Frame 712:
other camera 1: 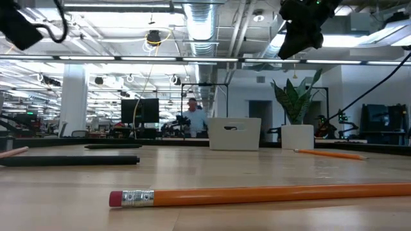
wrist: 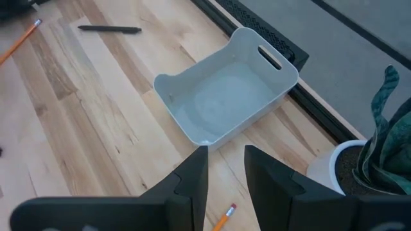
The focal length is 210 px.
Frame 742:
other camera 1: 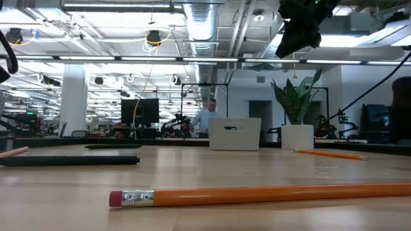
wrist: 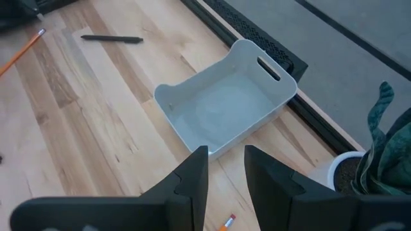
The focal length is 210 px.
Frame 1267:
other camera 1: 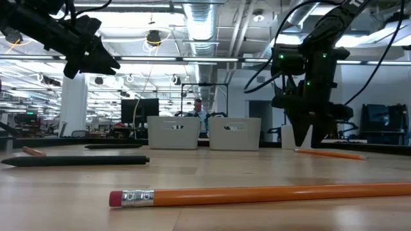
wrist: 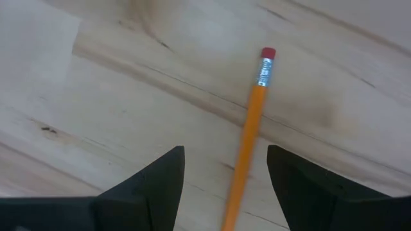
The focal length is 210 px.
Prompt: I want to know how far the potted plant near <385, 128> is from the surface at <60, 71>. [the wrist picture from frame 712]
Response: 536 millimetres

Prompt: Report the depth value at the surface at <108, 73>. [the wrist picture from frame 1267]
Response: The surface at <108, 73> sits about 125 millimetres away.

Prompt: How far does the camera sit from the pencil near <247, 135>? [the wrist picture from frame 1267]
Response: The pencil near <247, 135> sits about 120 millimetres away.

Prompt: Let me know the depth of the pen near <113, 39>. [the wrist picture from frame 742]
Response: About 474 millimetres.

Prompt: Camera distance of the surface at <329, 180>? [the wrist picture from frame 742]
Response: About 264 millimetres from the camera.

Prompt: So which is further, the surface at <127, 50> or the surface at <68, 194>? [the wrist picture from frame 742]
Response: The more distant is the surface at <127, 50>.

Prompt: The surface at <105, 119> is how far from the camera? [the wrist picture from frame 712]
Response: Approximately 380 millimetres.

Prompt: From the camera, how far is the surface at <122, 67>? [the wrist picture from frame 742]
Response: Around 443 millimetres.

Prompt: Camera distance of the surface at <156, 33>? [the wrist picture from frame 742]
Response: Estimated at 484 millimetres.

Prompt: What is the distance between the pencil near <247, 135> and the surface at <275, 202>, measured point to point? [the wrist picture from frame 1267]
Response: That's roughly 46 millimetres.

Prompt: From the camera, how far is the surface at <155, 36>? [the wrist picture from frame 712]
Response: About 459 millimetres from the camera.

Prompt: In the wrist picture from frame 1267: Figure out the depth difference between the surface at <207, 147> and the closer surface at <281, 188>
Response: Looks like 35 millimetres.

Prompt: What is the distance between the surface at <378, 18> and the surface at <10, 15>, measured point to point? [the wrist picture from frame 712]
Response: It comes to 2277 millimetres.

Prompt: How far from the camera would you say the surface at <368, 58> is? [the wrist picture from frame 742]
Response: It's 1566 millimetres away.

